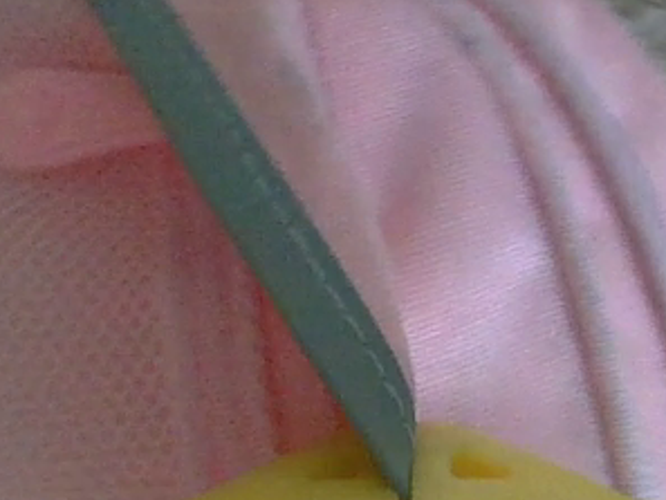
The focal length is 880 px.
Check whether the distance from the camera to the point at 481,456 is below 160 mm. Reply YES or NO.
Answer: YES.
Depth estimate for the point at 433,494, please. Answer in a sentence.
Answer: The point at 433,494 is at a depth of 76 mm.
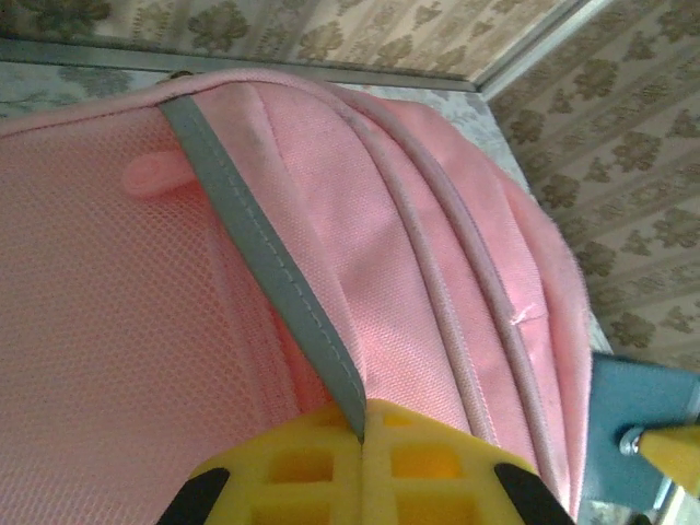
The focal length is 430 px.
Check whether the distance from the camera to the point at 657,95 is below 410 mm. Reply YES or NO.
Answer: NO.
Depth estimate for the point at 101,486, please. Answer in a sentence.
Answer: The point at 101,486 is at a depth of 98 mm.
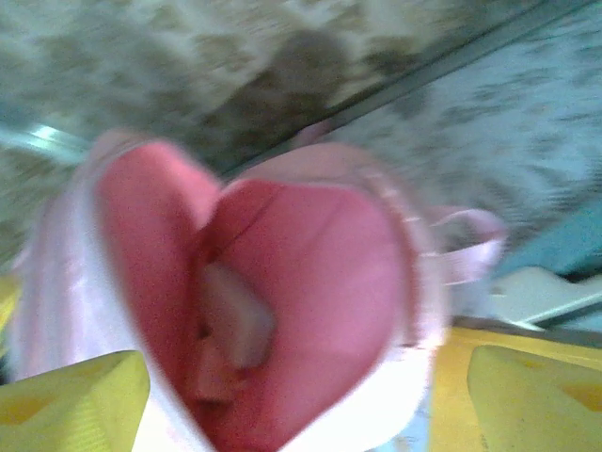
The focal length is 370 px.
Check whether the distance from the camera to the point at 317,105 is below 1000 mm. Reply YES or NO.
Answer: YES.
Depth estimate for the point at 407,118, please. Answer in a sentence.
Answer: The point at 407,118 is at a depth of 405 mm.
